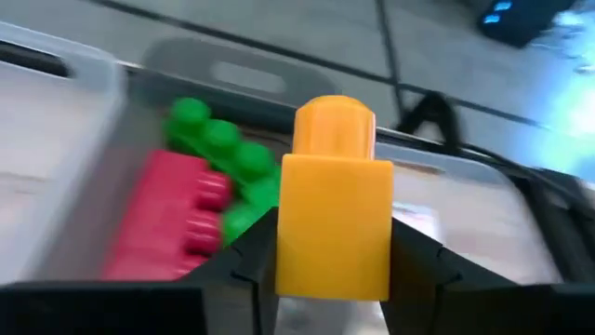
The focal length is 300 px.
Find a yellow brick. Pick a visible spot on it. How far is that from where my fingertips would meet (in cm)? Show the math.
Where the fingertips would meet: pixel (326, 220), depth ≈ 10.9 cm
Yellow brick: pixel (335, 219), depth ≈ 8.5 cm
Forward = object depth - fingertip depth = 8.5 - 10.9 = -2.4 cm
Right of the fingertips ≈ 0.0 cm
Down from the fingertips ≈ -0.4 cm
Straight-line distance = √(forward² + right² + down²) = √((-2.4)² + 0.0² + (-0.4)²) = 2.4 cm
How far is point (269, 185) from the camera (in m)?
0.22
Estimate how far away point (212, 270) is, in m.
0.06
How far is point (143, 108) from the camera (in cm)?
26.3
